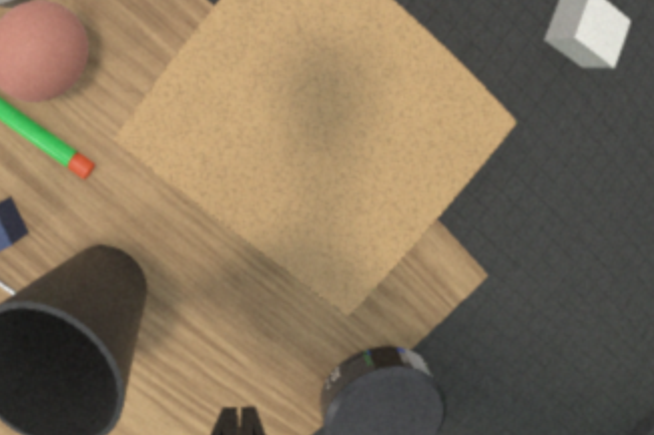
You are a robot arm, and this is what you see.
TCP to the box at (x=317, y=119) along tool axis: 13.2 cm
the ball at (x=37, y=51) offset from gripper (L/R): 10.2 cm to the left
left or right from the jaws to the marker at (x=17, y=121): left
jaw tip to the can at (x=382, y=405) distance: 18.2 cm
